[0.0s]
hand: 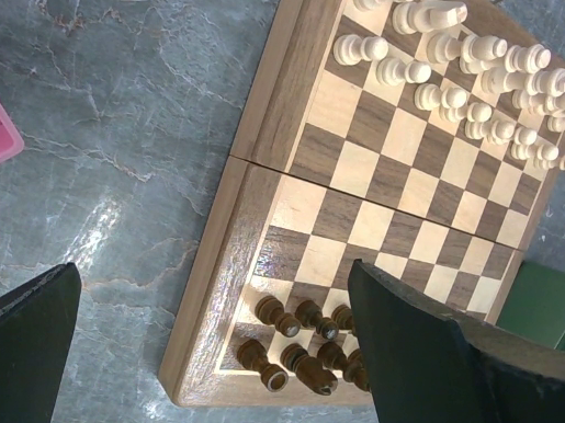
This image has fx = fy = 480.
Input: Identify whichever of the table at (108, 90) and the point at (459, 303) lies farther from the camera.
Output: The point at (459, 303).
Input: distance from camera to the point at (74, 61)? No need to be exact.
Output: Roughly 206mm.
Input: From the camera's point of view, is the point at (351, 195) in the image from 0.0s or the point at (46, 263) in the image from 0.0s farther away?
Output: The point at (351, 195) in the image from 0.0s.
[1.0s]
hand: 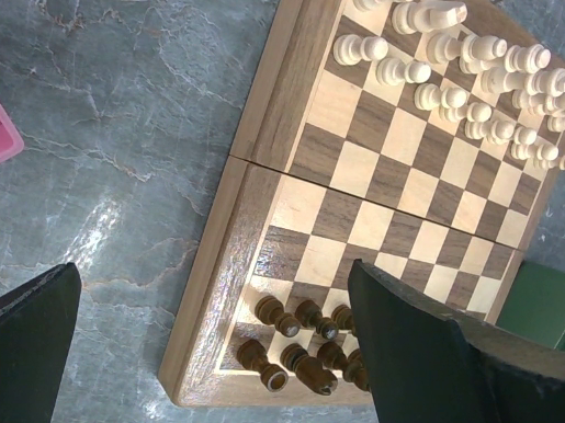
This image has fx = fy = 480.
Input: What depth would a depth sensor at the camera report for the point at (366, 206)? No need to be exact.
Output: Roughly 301mm.
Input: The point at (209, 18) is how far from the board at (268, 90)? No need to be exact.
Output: Roughly 47mm.
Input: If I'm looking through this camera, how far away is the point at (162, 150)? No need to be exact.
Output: Roughly 242mm.
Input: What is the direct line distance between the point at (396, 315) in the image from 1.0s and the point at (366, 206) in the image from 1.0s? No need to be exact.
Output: Roughly 190mm.
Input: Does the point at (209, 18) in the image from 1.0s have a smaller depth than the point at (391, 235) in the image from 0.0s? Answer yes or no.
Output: Yes.
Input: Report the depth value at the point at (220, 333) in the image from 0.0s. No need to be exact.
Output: Roughly 263mm.
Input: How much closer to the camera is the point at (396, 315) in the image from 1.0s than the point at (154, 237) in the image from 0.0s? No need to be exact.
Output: 137mm.
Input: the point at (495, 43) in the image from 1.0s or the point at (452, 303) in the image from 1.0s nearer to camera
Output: The point at (495, 43) in the image from 1.0s.
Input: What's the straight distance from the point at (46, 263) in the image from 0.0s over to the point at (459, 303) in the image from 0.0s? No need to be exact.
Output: Roughly 308mm.
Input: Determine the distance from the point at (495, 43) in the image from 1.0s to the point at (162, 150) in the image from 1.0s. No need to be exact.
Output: Roughly 186mm.
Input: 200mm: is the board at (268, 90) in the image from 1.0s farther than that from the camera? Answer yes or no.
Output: Yes.
